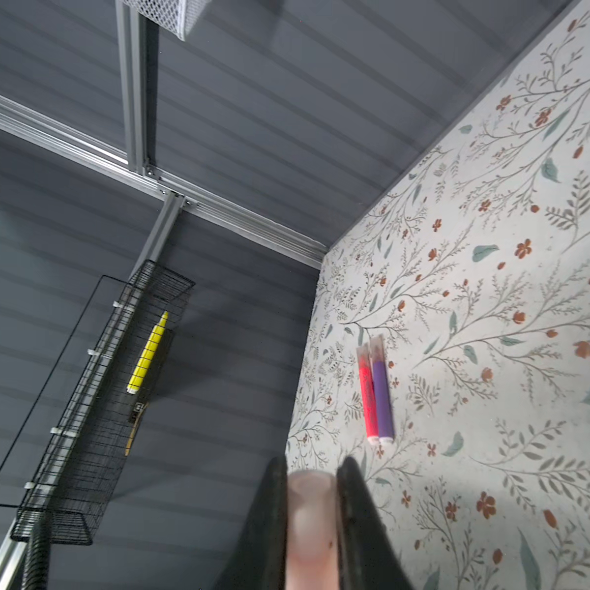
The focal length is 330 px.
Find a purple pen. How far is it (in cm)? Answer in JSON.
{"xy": [379, 371], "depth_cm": 42.0}
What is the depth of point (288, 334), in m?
0.78
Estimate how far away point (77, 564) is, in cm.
51.2
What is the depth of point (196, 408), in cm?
64.7
